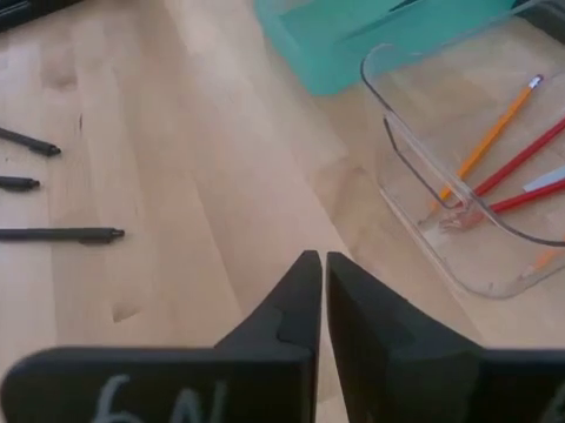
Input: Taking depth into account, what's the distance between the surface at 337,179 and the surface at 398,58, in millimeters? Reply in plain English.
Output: Somewhere around 152 mm.
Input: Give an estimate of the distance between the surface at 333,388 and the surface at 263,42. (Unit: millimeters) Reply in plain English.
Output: I'd say 370 mm.
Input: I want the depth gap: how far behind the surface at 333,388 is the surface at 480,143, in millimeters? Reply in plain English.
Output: Close to 71 mm.
